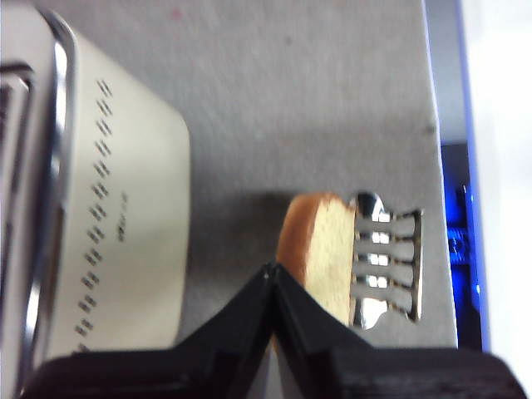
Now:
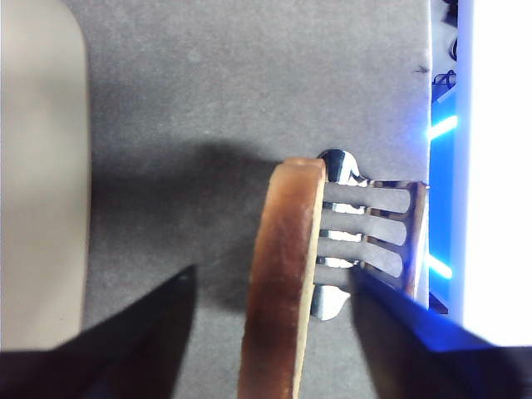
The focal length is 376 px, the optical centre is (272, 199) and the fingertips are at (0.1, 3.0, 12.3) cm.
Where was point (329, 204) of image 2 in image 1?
[368, 236]
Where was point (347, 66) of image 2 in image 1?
[369, 133]
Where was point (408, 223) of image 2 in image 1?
[415, 241]
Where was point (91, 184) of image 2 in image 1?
[189, 228]
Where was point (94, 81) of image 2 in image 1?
[194, 158]
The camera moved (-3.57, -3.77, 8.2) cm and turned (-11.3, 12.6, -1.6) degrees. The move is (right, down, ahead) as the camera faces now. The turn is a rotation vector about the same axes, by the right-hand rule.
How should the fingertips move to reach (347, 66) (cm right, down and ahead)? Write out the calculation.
In image 1: (369, 133)
Lens distortion: small
Corrected for the turn = (369, 133) rotated by (11.3, -12.6, 1.6) degrees = (290, 58)
Shift in x = 290 - 347 = -57 px
Pixels from centre = 290 - 272 = 18 px
Depth = (focal length · move right - pixels from centre · move ahead) / shift = (376 · (-3.57) - 18 · 8.2) / (-57) = (-1342.32 - 147.6) / (-57) = -1489.92 / (-57) = 26.1 cm
Right of the camera = (x - centre x) · depth / focal length = (347 - 272) · 26.1 / 376 = 5.2 cm
Down from the camera = (y - centre y) · depth / focal length = (66 - 199) · 26.1 / 376 = -9.2 cm
From the fingertips = (right, down, depth) - fingertips = (5.2, -9.2, 26.1) - (0.1, 3.0, 12.3) = (5.1, -12.2, 13.8) cm
Would the fingertips close on that exact spot? no
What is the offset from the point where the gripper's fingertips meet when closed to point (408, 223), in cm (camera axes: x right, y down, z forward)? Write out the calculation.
In image 1: (415, 241)
Lens distortion: small
Corrected for the turn = (415, 241) rotated by (11.3, -12.6, 1.6) degrees = (326, 169)
Shift in x = 326 - 408 = -82 px
Pixels from centre = 326 - 272 = 54 px
Depth = (focal length · move right - pixels from centre · move ahead) / shift = (376 · (-3.57) - 54 · 8.2) / (-82) = (-1342.32 - 442.8) / (-82) = -1785.12 / (-82) = 21.8 cm
Right of the camera = (x - centre x) · depth / focal length = (408 - 272) · 21.8 / 376 = 7.9 cm
Down from the camera = (y - centre y) · depth / focal length = (223 - 199) · 21.8 / 376 = 1.4 cm
From the fingertips = (right, down, depth) - fingertips = (7.9, 1.4, 21.8) - (0.1, 3.0, 12.3) = (7.8, -1.6, 9.5) cm
Would the fingertips close on that exact spot? no
